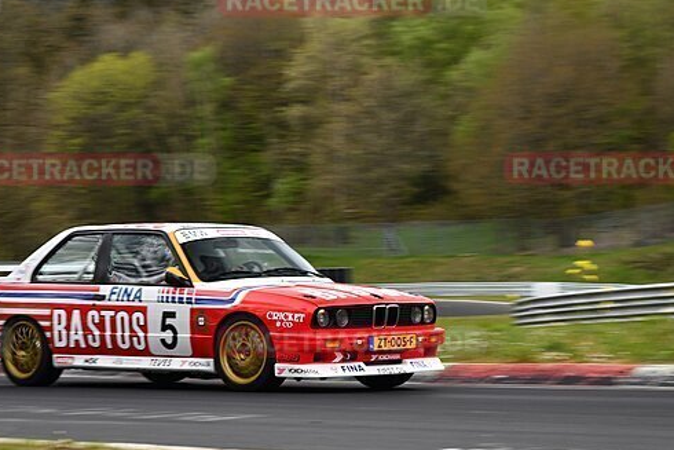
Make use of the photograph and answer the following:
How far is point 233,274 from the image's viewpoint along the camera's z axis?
45.6ft

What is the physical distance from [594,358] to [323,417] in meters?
5.50

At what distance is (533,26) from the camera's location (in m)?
61.2

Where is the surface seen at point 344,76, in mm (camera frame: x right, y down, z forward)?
(384, -7538, 72769)

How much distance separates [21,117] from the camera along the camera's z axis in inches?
1811

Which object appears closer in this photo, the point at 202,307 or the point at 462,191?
the point at 202,307

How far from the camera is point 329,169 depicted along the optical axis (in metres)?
69.2

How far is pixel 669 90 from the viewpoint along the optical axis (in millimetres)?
60095

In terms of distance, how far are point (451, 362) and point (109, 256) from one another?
4.11 meters

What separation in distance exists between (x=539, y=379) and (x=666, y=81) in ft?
157

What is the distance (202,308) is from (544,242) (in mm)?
41639

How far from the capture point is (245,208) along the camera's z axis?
260 ft

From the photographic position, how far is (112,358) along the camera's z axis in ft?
46.5

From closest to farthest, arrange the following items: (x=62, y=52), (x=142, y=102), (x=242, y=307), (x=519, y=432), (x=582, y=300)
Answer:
1. (x=519, y=432)
2. (x=242, y=307)
3. (x=582, y=300)
4. (x=62, y=52)
5. (x=142, y=102)

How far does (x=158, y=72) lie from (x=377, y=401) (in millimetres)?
68557

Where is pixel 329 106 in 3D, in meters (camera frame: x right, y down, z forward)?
(-0.38, -5.98, 72.49)

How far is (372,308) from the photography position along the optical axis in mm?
13120

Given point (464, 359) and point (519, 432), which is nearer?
point (519, 432)

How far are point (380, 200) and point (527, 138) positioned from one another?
1169 centimetres

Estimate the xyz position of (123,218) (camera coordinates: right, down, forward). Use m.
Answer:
(-10.84, -0.35, 72.96)

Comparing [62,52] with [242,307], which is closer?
[242,307]

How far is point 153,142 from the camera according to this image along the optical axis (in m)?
77.3

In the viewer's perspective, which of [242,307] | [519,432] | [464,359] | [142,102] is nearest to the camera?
[519,432]
